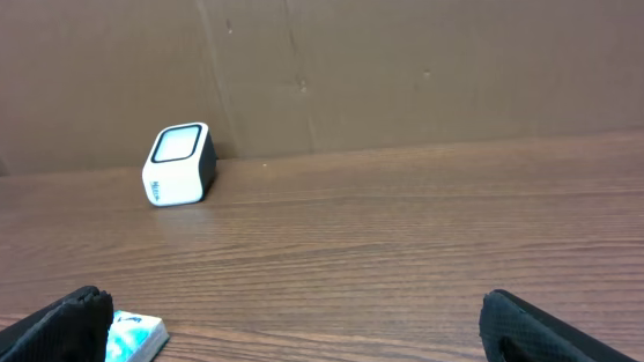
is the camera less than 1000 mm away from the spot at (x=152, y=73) yes
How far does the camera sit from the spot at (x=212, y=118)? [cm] ~67.4 cm
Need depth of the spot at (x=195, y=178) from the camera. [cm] ~54.3 cm
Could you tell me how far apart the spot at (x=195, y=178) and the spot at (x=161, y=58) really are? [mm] ~249 mm
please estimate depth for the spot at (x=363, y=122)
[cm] ~62.6 cm
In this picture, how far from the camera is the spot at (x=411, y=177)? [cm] ~52.9 cm
